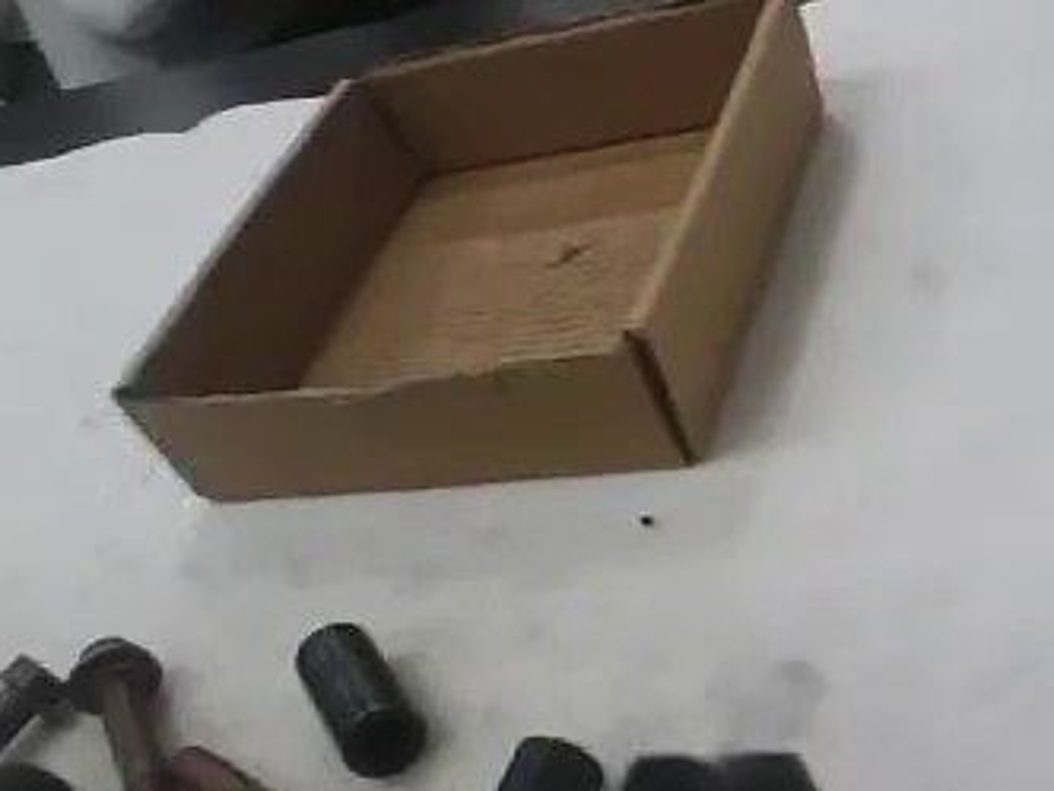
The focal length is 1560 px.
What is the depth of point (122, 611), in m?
0.390
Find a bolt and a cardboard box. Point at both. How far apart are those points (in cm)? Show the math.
Bolt: pixel (115, 675), depth ~ 36.1 cm
Cardboard box: pixel (496, 277), depth ~ 44.7 cm
Offset in the image plane ~ 12.6 cm
Depth offset = 44.7 - 36.1 = 8.6 cm
Straight-line distance = sqrt(offset in the image plane**2 + depth offset**2) = sqrt(12.6**2 + 8.6**2) = 15.3 cm
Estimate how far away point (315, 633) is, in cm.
33.4
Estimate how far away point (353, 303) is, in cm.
46.4
